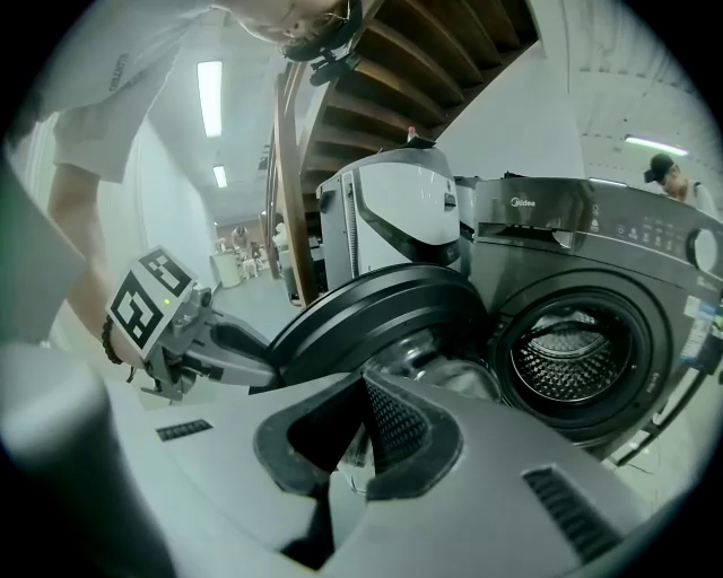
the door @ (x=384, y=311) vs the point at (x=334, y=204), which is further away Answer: the point at (x=334, y=204)
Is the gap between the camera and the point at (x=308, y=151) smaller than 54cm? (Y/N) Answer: N
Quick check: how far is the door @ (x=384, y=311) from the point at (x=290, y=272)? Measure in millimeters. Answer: 1722mm
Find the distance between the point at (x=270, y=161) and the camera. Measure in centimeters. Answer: 153.0cm
